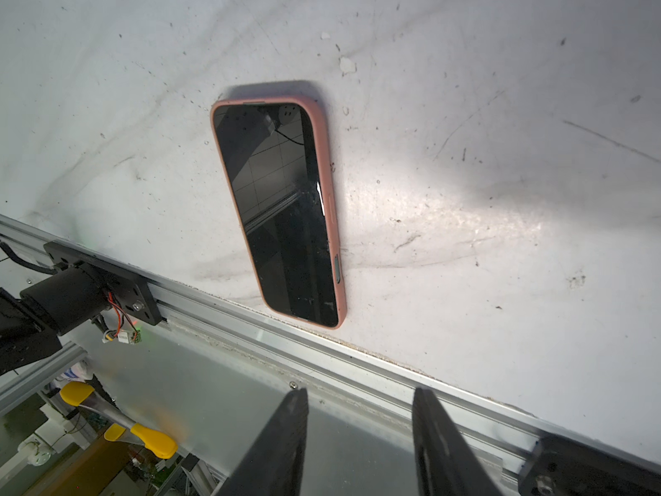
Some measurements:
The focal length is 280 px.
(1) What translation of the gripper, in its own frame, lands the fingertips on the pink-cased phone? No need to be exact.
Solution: Left by 3 cm, up by 8 cm, forward by 9 cm.
